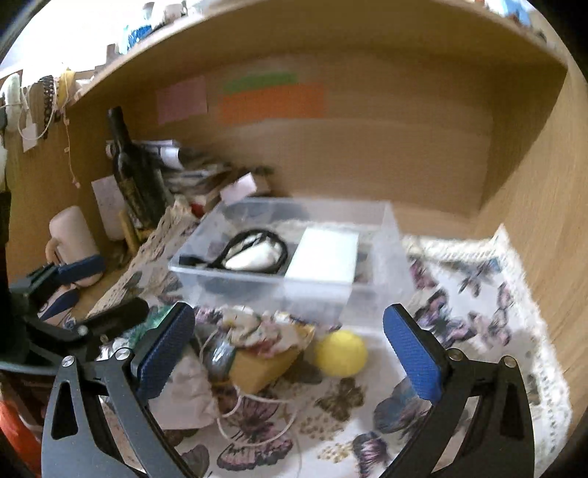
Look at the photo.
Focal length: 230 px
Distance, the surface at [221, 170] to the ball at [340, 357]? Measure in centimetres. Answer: About 36.0 cm
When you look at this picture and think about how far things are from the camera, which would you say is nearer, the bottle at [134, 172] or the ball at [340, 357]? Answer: The ball
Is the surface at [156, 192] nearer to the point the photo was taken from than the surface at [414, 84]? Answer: No
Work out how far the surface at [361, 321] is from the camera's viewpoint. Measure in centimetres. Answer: About 22.1 cm
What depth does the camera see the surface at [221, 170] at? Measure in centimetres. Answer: About 39.2 cm
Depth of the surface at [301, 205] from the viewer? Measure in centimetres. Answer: About 32.6 cm
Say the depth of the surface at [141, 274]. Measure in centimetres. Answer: About 31.4 cm
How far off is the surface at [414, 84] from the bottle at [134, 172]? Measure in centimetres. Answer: About 48.6 cm
